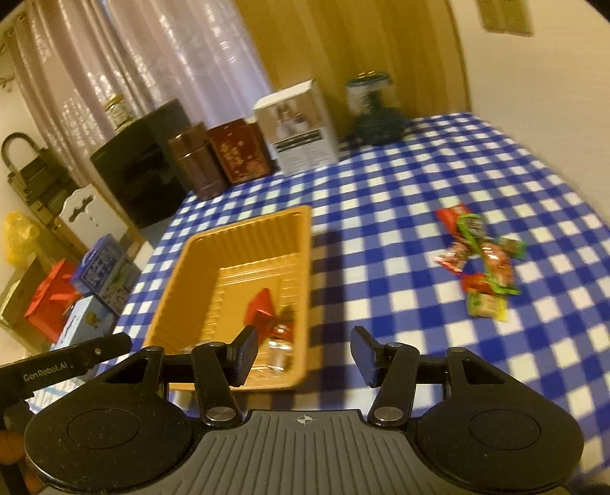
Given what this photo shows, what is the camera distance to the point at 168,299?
0.358m

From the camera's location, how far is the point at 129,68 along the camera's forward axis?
1101 mm

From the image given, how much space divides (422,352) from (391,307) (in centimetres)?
6.7

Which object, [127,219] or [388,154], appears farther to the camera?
[127,219]

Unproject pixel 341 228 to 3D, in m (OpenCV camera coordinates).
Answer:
(0.057, -0.057, 0.438)

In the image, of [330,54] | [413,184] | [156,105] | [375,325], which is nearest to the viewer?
[375,325]

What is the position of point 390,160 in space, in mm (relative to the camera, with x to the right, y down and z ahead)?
(176, -214, 536)

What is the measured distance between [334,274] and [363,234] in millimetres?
82

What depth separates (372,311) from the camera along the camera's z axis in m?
0.314

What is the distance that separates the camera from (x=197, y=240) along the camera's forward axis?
44.3 cm

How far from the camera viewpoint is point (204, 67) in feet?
3.929

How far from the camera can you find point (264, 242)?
1.429 feet

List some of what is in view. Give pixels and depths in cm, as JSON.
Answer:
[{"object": "red snack packet", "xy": [261, 307], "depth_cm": 32.2}, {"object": "orange plastic tray", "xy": [179, 274], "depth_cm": 39.3}]

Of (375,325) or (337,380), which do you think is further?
(375,325)

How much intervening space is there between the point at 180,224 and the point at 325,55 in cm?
54.6

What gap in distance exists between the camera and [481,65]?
1.446 ft

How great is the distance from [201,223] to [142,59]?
1.344 metres

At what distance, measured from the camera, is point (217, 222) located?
0.596 metres
